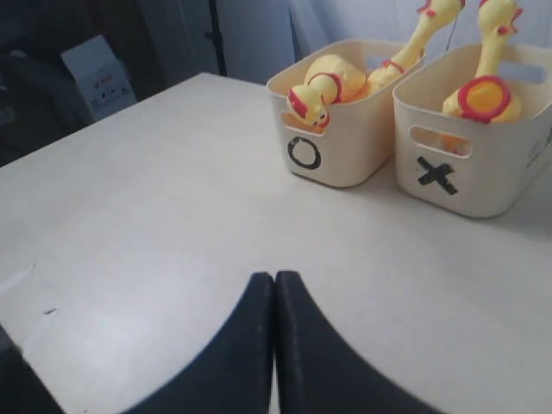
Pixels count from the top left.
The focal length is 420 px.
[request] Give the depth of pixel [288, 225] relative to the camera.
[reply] Approximately 60.8 centimeters.
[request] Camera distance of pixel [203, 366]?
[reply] Approximately 7.2 centimeters.
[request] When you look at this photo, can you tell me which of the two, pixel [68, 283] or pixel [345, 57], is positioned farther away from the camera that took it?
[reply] Pixel [345, 57].
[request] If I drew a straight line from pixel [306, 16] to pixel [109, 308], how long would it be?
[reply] Approximately 89.8 centimeters.
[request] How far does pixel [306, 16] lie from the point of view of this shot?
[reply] Approximately 113.0 centimeters.
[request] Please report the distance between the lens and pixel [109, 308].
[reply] Approximately 53.1 centimeters.
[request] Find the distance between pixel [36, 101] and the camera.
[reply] Approximately 194.6 centimeters.
